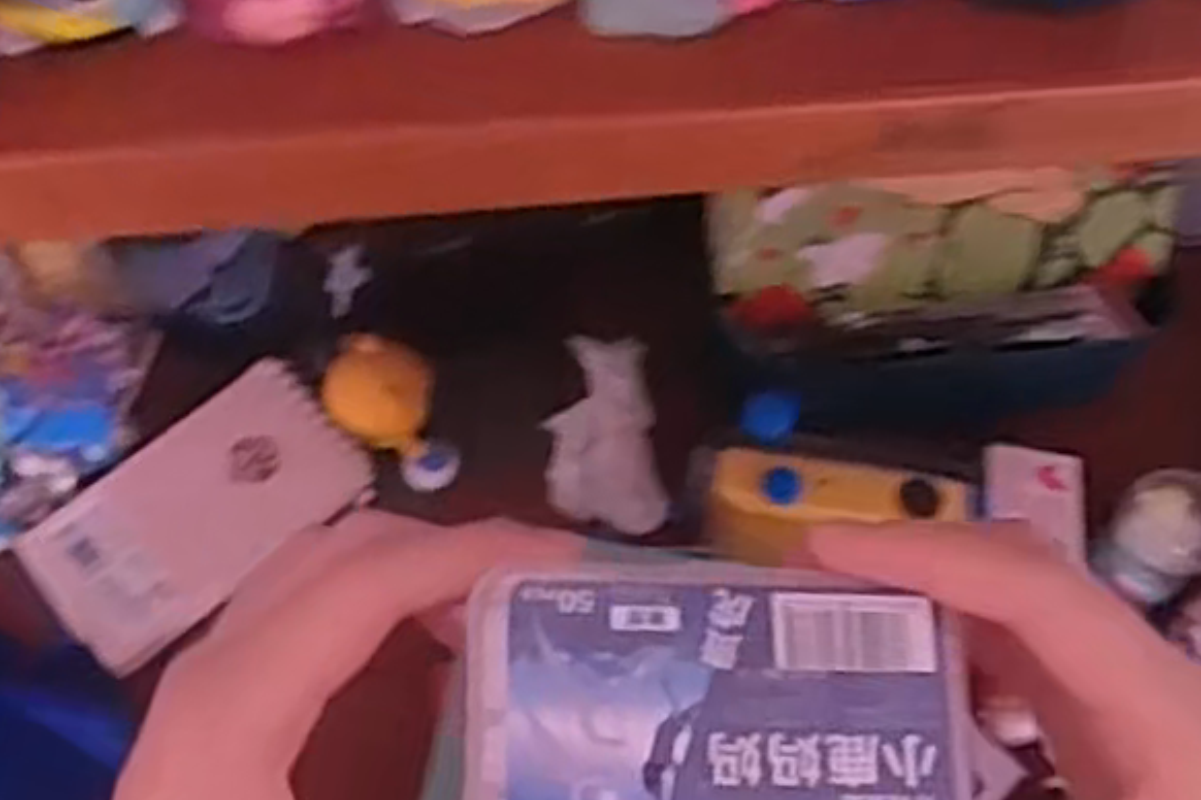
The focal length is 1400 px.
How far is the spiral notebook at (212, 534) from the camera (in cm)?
59.0
